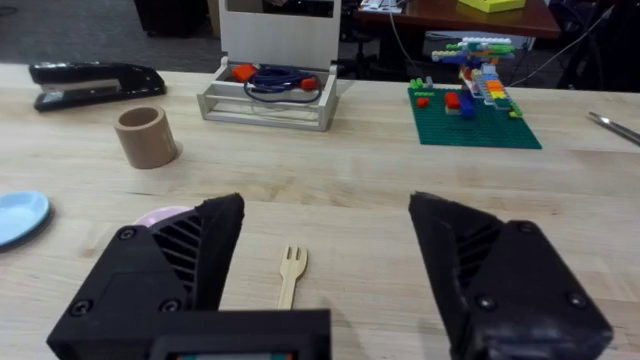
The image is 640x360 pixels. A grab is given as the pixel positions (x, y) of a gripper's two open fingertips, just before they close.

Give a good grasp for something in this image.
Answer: [[111, 147], [179, 129]]

